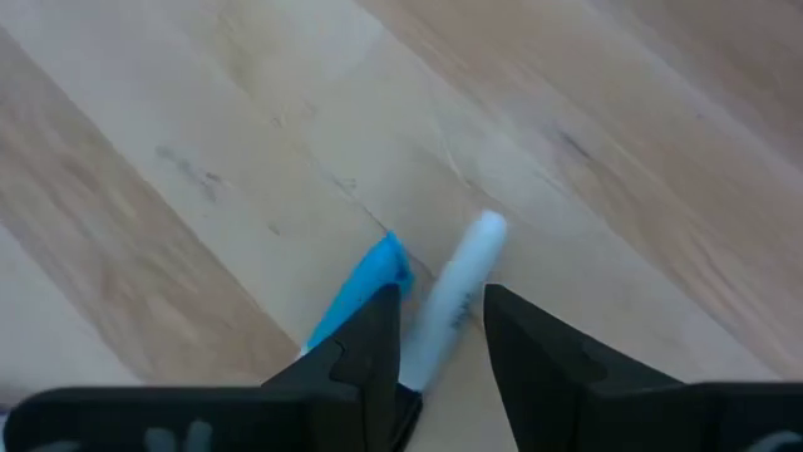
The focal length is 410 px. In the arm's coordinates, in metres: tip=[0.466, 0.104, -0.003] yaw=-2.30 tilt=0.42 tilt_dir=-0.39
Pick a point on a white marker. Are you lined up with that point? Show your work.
White marker: pixel (433, 333)
Where the gripper would land: (442, 297)
Error right in the picture ~ -0.002 m
Error up in the picture ~ -0.010 m
Picture right, in the arm's axes = (cos(yaw), sin(yaw)) = (cos(-2.30), sin(-2.30)) = (-0.666, -0.746)
Picture up, in the arm's axes = (-sin(yaw), cos(yaw)) = (0.746, -0.666)
Move = error right * picture right + error up * picture up = -0.002 * (-0.666, -0.746) + (-0.010) * (0.746, -0.666) = (-0.006, 0.008) m
New position = tip + move = (0.466, 0.104) + (-0.006, 0.008) = (0.460, 0.112) m
Distance to move = sqrt((-0.006)**2 + 0.008**2) = 0.010 m
Lined up (within 0.02 m)? 0.010 < 0.02, so yes
